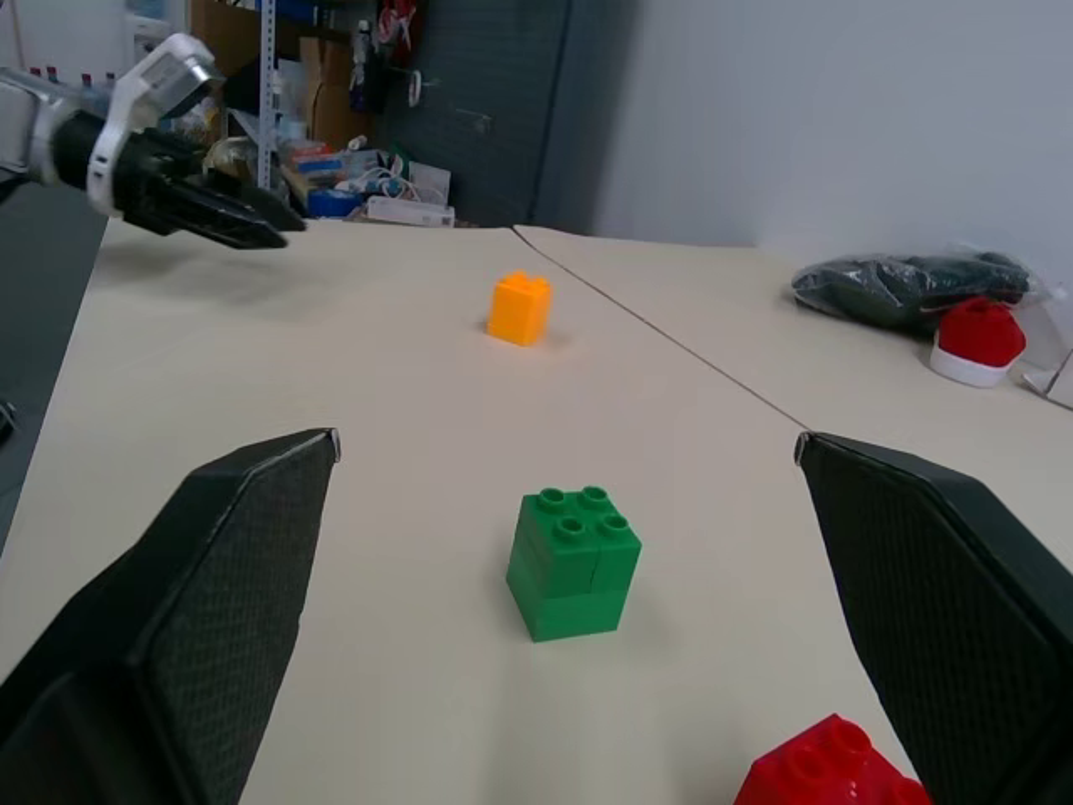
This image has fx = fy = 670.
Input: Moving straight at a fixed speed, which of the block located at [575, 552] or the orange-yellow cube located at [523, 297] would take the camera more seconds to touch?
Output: the orange-yellow cube
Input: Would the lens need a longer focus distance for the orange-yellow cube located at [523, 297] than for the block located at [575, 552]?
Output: yes
